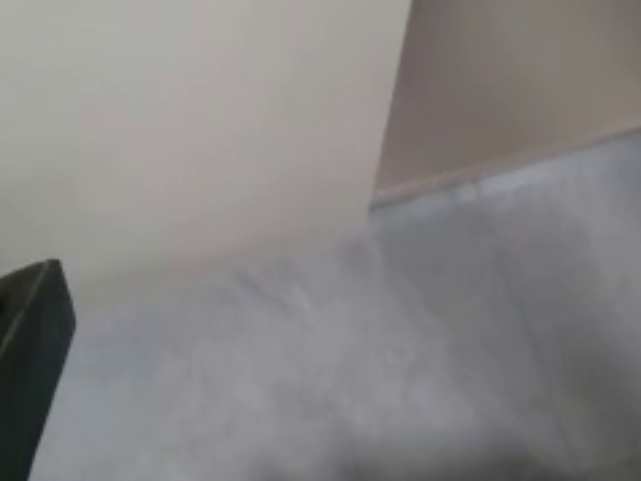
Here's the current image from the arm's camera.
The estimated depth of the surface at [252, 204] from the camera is 0.522 m.
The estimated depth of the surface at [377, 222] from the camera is 0.762 m.
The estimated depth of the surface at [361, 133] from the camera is 0.480 m.
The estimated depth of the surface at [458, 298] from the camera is 0.743 m.
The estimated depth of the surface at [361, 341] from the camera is 0.731 m.
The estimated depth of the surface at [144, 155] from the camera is 0.405 m.
